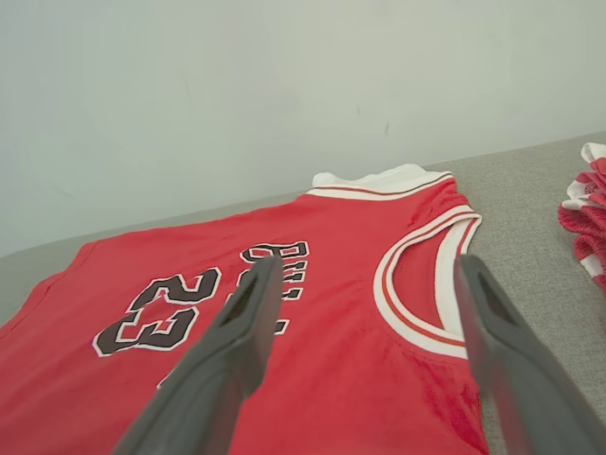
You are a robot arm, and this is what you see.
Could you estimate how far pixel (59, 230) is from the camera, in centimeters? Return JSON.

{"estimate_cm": 84.6}

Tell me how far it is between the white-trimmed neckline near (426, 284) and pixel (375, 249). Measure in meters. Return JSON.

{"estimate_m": 0.059}

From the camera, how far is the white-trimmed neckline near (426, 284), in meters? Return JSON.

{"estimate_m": 0.278}

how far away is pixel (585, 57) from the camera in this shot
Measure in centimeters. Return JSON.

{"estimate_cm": 48.2}

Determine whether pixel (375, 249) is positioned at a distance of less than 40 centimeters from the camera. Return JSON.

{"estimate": true}

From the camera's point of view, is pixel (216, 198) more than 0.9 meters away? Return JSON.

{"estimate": false}

